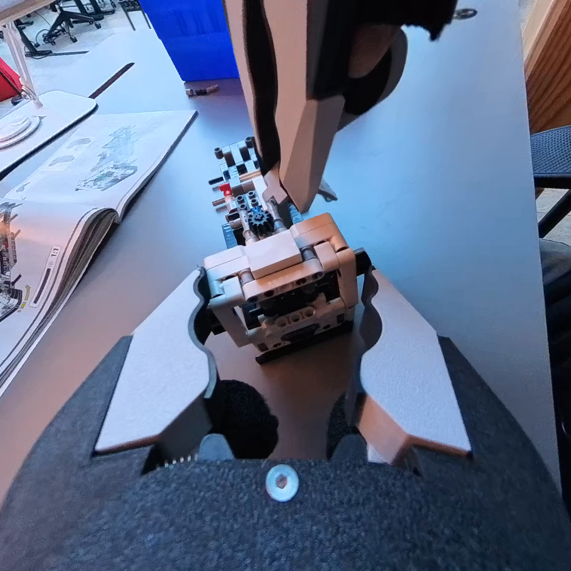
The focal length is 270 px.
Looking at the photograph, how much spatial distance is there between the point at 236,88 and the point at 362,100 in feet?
1.130

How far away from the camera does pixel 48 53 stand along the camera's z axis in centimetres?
343.9

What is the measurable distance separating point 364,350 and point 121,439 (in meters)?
0.134

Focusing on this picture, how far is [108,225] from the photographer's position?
10.11 inches

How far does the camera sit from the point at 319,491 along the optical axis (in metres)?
0.047

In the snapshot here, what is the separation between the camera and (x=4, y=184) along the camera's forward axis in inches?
13.73

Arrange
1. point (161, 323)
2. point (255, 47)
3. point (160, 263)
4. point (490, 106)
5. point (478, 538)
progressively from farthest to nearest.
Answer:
point (490, 106) → point (160, 263) → point (255, 47) → point (161, 323) → point (478, 538)

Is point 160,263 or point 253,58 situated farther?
point 160,263

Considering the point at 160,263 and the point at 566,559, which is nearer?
the point at 566,559

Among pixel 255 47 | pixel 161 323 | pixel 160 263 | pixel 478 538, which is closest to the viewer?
pixel 478 538

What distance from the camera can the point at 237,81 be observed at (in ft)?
1.284

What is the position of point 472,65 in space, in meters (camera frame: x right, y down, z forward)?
(0.208, -0.243, 0.309)

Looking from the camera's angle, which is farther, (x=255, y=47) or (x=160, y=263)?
(x=160, y=263)

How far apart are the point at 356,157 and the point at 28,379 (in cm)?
32.5

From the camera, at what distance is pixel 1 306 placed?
0.228 m

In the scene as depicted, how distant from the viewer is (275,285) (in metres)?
0.122

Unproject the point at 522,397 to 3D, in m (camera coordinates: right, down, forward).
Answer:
(0.124, 0.059, 0.135)

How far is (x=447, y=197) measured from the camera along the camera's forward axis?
21.5 centimetres

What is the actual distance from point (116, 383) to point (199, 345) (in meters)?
0.024

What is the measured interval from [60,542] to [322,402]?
125 mm

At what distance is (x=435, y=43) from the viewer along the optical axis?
34.8 centimetres

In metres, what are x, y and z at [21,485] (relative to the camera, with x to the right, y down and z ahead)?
(-0.053, 0.041, 0.052)

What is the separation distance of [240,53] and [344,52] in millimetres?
63
